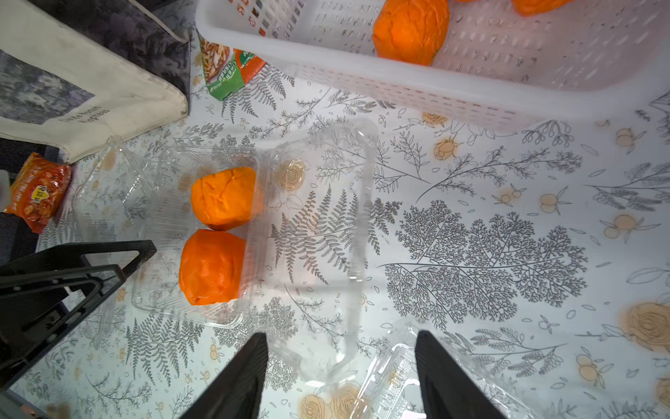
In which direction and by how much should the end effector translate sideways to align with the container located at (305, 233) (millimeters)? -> left by 38 mm
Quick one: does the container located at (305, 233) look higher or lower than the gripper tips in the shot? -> higher
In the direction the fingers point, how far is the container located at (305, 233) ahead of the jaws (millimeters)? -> 167 mm
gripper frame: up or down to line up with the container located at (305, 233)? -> down
